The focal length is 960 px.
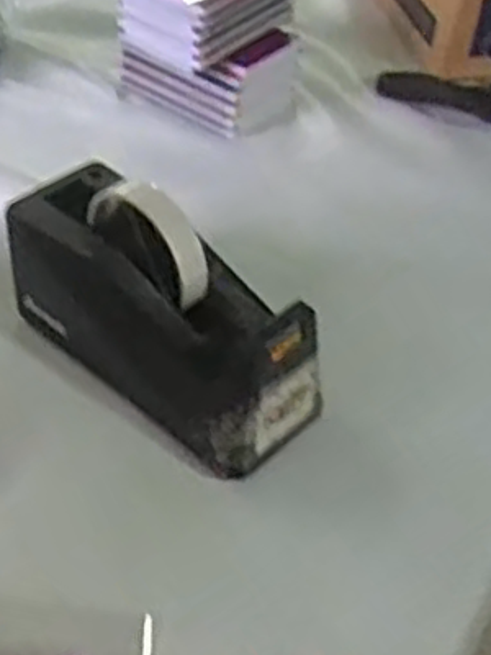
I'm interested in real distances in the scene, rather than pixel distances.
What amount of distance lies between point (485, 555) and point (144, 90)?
0.482 metres

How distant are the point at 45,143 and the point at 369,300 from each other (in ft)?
0.981

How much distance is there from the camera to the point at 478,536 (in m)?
0.540

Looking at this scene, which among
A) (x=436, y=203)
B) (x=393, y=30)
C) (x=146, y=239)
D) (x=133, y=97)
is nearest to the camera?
(x=146, y=239)

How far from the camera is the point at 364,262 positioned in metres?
0.725

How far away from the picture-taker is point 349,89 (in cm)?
83.4

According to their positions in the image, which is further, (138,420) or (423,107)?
(423,107)

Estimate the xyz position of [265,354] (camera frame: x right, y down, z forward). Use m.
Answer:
(0.010, 0.014, 0.502)

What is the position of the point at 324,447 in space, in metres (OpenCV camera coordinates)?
(0.047, 0.071, 0.572)

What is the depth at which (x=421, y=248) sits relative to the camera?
0.717 metres

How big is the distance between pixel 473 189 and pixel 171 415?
1.125ft

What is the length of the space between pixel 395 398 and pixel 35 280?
0.251m

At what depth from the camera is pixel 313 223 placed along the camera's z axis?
2.497 ft

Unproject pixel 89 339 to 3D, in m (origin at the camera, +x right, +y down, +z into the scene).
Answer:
(-0.094, 0.007, 0.573)

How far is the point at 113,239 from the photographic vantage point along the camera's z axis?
544 mm

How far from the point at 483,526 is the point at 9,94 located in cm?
53.9

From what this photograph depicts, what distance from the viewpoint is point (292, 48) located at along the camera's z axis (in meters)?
0.800

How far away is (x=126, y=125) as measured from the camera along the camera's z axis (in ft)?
2.630

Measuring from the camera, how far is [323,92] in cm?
82.5

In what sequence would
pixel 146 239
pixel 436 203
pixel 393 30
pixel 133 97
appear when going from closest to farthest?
pixel 146 239 → pixel 436 203 → pixel 133 97 → pixel 393 30

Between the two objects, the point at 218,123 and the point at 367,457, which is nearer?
the point at 367,457

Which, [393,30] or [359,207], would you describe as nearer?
[359,207]

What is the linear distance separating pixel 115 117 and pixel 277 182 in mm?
150
